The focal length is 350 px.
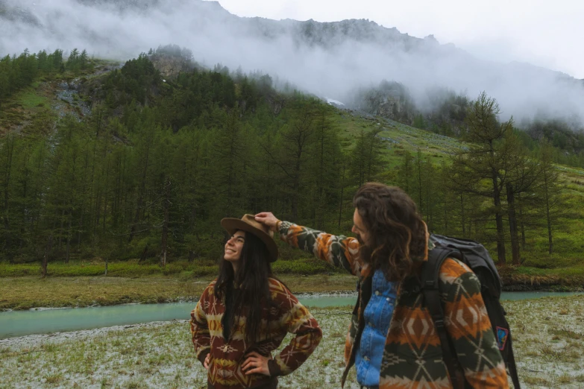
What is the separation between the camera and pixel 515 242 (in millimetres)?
24578

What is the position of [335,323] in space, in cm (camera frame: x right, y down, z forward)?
(143, 424, 1141)

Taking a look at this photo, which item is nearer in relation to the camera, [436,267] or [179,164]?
[436,267]

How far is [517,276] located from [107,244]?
41807 mm

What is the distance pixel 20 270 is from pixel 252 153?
25748 mm

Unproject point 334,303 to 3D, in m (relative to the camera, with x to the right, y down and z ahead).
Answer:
(2.24, 5.75, 18.22)

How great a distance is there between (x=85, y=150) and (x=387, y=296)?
58.5 metres

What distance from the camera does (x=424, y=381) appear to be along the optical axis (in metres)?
1.86

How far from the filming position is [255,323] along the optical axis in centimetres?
269

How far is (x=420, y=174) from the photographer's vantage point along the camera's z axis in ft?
129

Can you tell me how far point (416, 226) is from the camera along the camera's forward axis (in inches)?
76.4

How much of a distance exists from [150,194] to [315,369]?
45416mm

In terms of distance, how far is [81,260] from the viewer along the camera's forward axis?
39.1m

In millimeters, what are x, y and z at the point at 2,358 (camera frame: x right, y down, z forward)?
(-7487, 4235, 8953)

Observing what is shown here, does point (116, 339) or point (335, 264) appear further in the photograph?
point (116, 339)

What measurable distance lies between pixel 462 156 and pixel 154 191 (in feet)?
121

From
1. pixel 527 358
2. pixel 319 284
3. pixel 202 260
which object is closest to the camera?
pixel 527 358

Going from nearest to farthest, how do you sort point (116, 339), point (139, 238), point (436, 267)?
point (436, 267), point (116, 339), point (139, 238)

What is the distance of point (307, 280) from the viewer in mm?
25594

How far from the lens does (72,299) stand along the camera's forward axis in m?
18.7

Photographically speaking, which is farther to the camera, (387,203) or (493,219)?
(493,219)

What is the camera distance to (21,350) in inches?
392

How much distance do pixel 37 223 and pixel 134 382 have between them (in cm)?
4880
